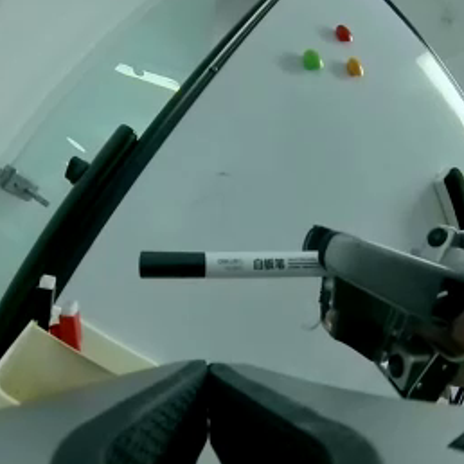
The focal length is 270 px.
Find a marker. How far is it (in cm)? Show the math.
Position in the image: (157, 265)
Endpoints: (139, 266), (319, 263)
Size in pixels = sqrt((319 - 139)^2 + (266 - 263)^2) = 180 px
Actual size ≈ 9.8 cm
Depth = focal length * actual size / size in pixels = 270 * 9.8 / 180 = 14.7 cm
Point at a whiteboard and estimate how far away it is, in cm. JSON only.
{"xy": [279, 150], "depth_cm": 28.3}
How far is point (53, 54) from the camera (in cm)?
61.4
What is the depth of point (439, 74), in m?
0.409
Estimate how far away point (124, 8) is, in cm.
76.3
